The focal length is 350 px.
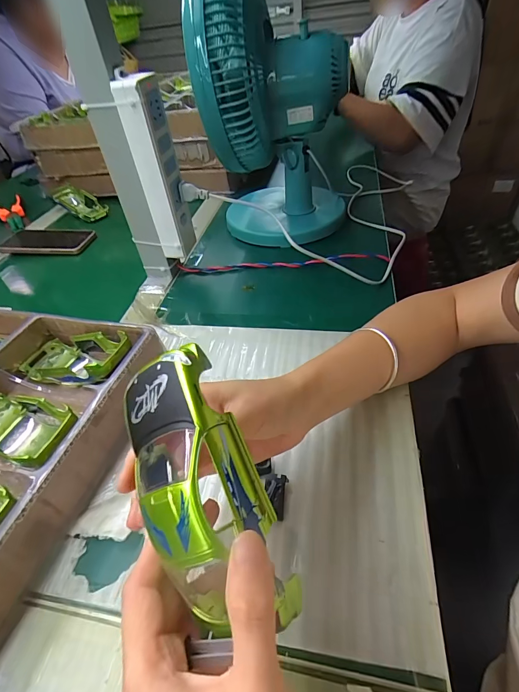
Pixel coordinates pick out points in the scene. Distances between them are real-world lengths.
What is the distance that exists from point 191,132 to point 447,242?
1.53 meters

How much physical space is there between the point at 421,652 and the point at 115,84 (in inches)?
20.24

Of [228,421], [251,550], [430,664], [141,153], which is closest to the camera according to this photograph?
[251,550]

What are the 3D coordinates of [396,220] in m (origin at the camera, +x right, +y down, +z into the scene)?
(0.413, -0.377, 1.066)

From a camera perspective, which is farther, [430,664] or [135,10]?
[135,10]

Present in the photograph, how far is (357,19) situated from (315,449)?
2.67 m

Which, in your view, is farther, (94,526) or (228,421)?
(94,526)

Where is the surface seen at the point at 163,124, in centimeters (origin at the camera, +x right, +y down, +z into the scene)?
(-10.8, -25.1, 40.0)

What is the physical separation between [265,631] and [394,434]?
0.21m

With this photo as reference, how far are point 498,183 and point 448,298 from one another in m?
1.85

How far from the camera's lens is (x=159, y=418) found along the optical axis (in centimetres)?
16.2

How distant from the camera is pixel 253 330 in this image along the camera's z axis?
16.23 inches

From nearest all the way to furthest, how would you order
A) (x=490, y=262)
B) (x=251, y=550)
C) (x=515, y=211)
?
(x=251, y=550)
(x=490, y=262)
(x=515, y=211)

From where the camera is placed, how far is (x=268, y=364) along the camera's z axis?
37.1 cm

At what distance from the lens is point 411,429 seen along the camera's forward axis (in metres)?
0.31

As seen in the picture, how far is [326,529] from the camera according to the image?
25.2 cm

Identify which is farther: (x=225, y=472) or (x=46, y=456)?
(x=46, y=456)

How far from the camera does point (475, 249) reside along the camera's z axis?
1.74m

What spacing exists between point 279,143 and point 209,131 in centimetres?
12.0

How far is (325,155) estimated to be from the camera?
45.44 inches

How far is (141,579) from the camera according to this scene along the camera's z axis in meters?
0.16

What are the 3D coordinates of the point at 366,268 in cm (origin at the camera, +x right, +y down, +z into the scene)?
(14.1, -10.1, 46.5)

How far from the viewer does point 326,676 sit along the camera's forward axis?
201 millimetres
